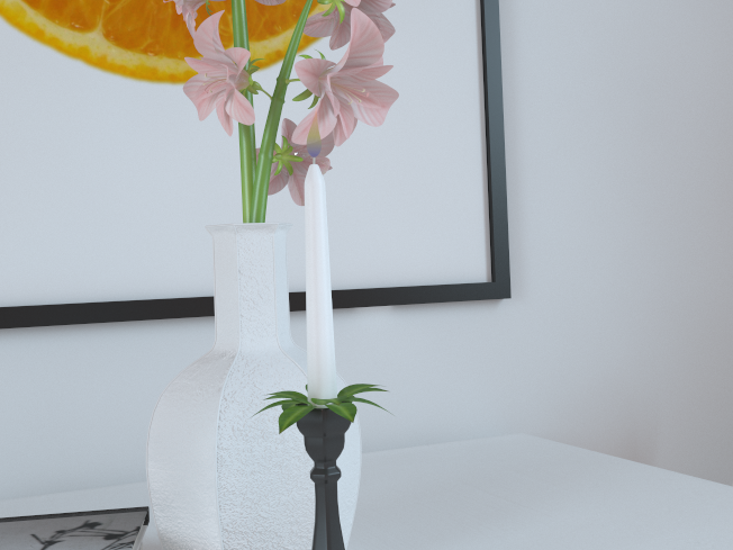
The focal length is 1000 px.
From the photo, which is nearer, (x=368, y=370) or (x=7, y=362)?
(x=7, y=362)

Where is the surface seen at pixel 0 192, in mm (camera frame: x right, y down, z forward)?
(-357, -81, 992)

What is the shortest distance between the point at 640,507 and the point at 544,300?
0.46 meters

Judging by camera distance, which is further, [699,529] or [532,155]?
[532,155]

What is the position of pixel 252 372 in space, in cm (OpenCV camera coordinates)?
(-7, 6, 66)

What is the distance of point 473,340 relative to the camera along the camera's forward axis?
1.21 meters

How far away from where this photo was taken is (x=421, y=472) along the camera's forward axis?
1.00 metres

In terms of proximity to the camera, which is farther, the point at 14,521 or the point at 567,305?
the point at 567,305

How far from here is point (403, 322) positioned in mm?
1172

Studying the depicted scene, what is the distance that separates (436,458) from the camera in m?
1.07

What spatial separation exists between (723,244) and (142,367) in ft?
2.64

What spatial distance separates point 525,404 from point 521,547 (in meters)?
0.52

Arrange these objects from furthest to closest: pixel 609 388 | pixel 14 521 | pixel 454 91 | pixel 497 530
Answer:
pixel 609 388
pixel 454 91
pixel 497 530
pixel 14 521

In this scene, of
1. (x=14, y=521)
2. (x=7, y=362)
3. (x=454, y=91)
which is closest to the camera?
(x=14, y=521)

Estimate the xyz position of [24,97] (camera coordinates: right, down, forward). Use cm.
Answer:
(-34, -18, 100)

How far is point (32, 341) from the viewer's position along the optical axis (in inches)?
39.8

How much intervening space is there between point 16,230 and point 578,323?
2.23 feet

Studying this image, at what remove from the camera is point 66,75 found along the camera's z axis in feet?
3.33

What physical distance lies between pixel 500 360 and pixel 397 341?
142 mm

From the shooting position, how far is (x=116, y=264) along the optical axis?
1.03m

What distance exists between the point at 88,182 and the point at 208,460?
48 cm

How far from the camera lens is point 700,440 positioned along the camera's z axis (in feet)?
4.42

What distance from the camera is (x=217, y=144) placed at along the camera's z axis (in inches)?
42.3
